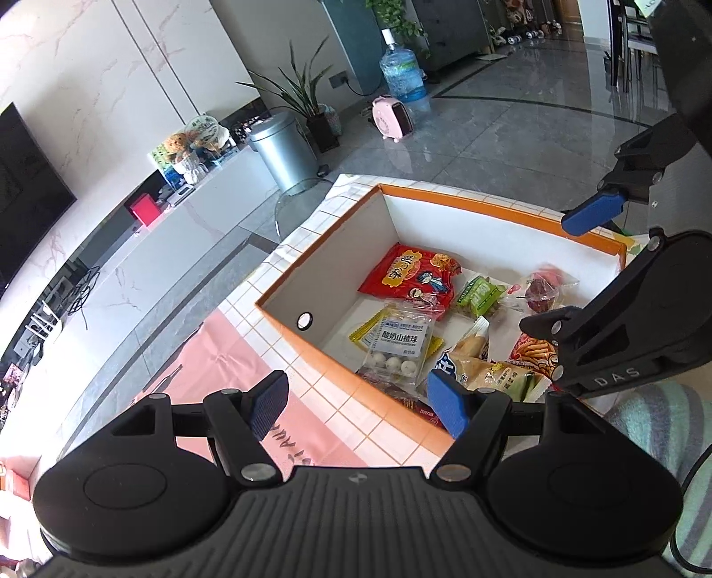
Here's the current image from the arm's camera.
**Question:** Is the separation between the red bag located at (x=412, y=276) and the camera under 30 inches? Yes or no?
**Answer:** Yes.

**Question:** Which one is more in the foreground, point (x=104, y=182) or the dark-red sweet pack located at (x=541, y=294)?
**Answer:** The dark-red sweet pack located at (x=541, y=294).

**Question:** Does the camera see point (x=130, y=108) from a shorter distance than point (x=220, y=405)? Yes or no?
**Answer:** No.

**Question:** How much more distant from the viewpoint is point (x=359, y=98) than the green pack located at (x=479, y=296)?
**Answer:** About 73.2 inches.

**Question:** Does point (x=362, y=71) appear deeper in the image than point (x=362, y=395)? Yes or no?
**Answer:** Yes.

